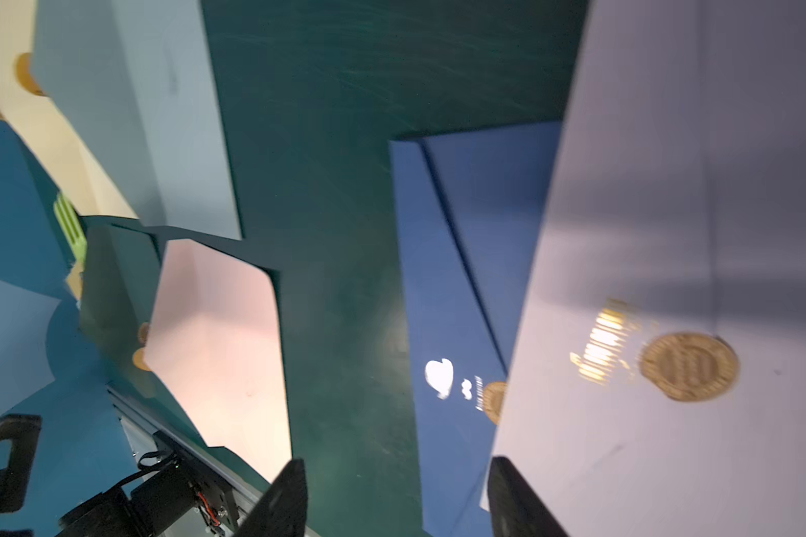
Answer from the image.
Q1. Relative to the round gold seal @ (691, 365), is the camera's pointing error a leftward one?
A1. yes

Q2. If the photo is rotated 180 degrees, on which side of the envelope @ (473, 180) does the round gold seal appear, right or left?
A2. left

